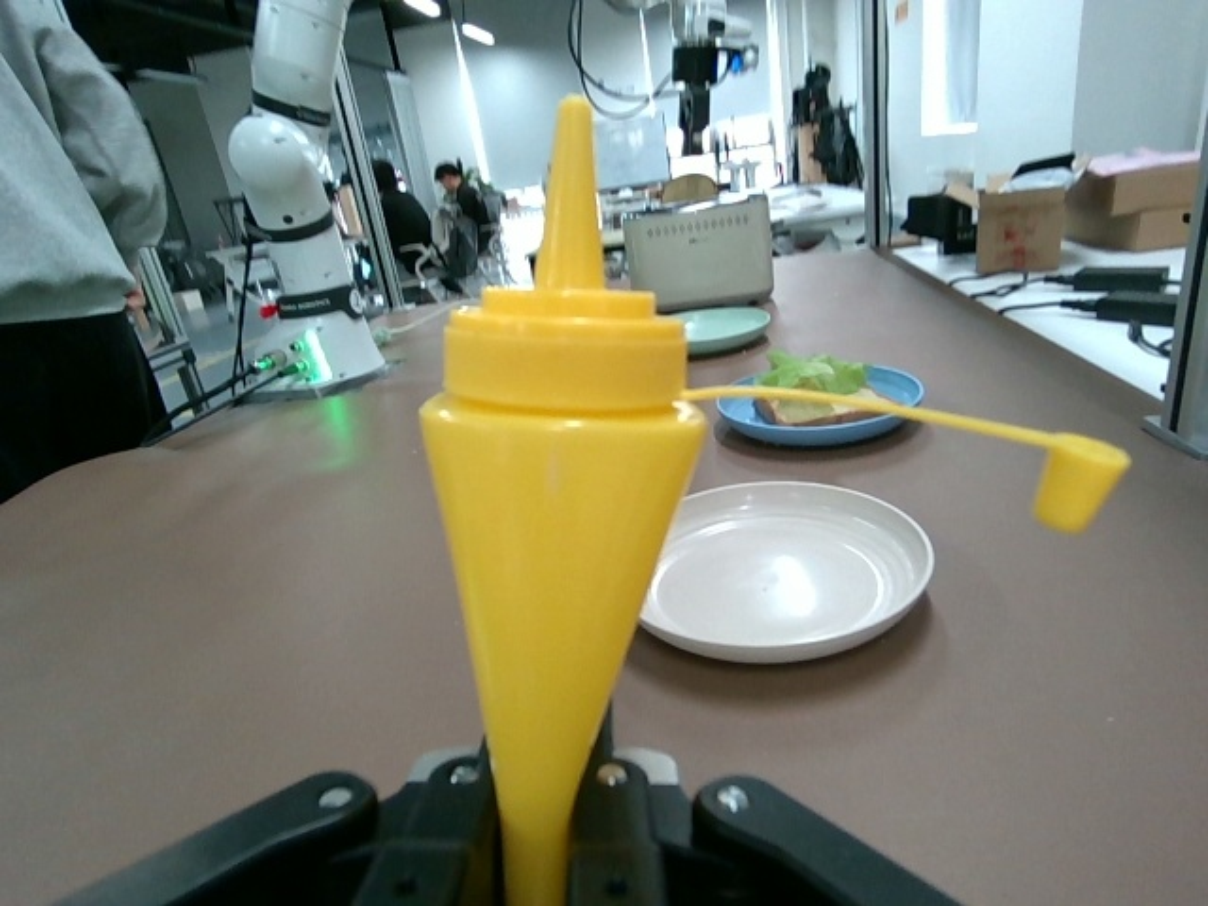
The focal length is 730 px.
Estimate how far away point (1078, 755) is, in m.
0.31
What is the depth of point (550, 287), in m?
0.11
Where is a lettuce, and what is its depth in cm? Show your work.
Location: (806, 372)
Edges: (772, 368), (866, 378)
Span in the image = √((866 − 772)² + (378 − 368)²) = 95 px
Actual span ≈ 9.2 cm
Distance from the camera = focal length × actual span ÷ span in the image = 730 × 9.2 ÷ 95 = 70.7 cm
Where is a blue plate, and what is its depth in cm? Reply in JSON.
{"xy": [895, 385], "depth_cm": 72.5}
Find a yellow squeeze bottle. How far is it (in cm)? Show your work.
Location: (563, 442)
Edges: (431, 467), (662, 537)
Span in the image = √((662 − 431)² + (537 − 467)²) = 241 px
Actual span ≈ 3.5 cm
Distance from the camera = focal length × actual span ÷ span in the image = 730 × 3.5 ÷ 241 = 10.6 cm
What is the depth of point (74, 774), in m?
0.40
